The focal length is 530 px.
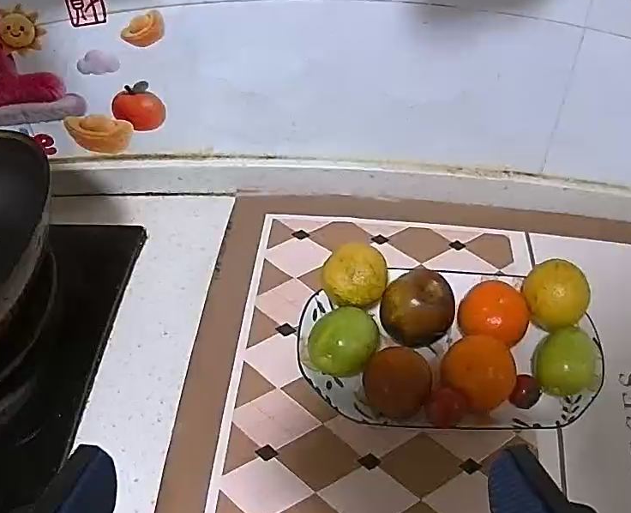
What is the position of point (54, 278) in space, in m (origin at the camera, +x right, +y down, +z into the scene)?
(-0.245, 0.017, 0.452)

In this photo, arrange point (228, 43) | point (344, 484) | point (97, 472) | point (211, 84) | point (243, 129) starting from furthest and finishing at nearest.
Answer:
point (243, 129), point (211, 84), point (228, 43), point (344, 484), point (97, 472)

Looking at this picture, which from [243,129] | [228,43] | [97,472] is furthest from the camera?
[243,129]

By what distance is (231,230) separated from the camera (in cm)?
55.9

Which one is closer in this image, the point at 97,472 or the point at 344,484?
the point at 97,472

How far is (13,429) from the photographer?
40.1 centimetres

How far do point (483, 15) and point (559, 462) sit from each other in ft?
1.28

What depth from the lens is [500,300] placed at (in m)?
0.42

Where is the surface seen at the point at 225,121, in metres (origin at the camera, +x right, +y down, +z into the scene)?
(-0.094, -0.144, 0.539)

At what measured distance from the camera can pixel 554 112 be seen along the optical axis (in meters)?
0.48

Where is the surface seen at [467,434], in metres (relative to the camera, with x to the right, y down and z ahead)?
(0.127, 0.145, 0.404)

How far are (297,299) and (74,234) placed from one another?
0.27 meters

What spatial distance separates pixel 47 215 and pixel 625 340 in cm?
54.3

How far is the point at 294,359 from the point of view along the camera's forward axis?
1.492ft

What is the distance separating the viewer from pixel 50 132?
1.825 feet

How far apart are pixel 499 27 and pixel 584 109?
131mm

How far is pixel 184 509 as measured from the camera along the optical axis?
366mm

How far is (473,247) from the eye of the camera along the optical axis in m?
0.54

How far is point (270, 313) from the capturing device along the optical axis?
0.49 metres

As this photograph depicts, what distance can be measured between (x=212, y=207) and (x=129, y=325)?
0.559 ft

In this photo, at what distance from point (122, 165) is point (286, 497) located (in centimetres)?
41.0

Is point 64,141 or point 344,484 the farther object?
point 64,141

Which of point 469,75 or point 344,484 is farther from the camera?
point 469,75
